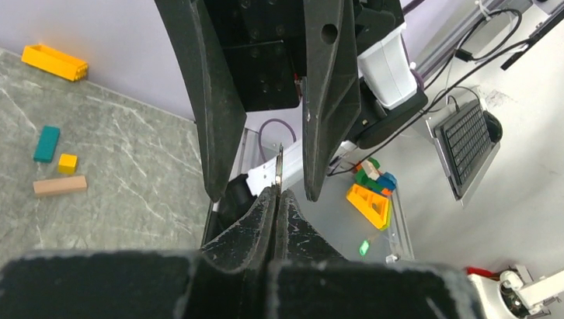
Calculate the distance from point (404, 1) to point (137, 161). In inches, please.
25.0 inches
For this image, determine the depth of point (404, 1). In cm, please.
66.2 centimetres
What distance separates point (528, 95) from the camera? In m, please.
0.985 metres
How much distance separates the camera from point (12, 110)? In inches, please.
25.2 inches
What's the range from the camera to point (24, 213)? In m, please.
0.551 metres
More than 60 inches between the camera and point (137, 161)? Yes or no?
no
